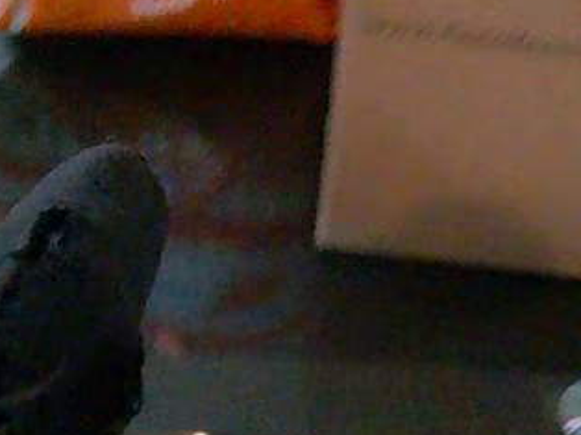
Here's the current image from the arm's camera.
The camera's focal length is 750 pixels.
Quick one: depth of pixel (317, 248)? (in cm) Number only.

34.0

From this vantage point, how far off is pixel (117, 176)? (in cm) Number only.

9.3

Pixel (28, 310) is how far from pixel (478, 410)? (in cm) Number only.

25.6

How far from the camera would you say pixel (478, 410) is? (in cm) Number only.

29.8

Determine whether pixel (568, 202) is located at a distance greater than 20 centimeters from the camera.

Yes.

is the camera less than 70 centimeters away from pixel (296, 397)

Yes.

